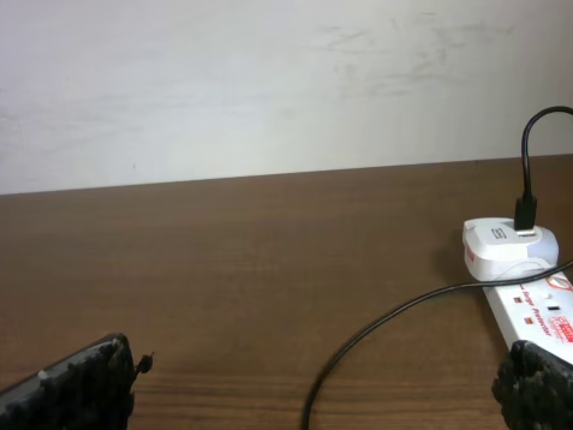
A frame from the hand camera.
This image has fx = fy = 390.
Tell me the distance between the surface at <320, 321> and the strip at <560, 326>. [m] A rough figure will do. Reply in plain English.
Roughly 0.18 m.

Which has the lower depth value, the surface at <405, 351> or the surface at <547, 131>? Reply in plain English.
Closer: the surface at <405, 351>

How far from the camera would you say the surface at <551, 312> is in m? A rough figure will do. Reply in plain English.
It's 0.27 m away.

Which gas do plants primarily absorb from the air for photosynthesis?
Carbon dioxide

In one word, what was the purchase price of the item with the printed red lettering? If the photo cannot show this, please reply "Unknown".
Unknown

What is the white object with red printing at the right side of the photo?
A power strip

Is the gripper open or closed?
The gripper is open.

